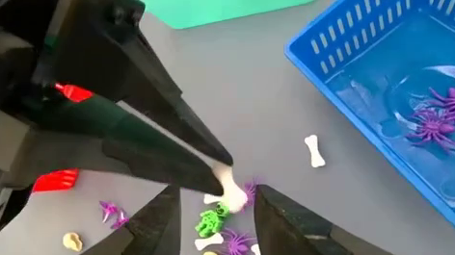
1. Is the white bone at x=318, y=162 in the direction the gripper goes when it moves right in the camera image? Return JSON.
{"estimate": "yes"}
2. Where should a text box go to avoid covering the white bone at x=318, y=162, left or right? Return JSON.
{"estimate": "left"}
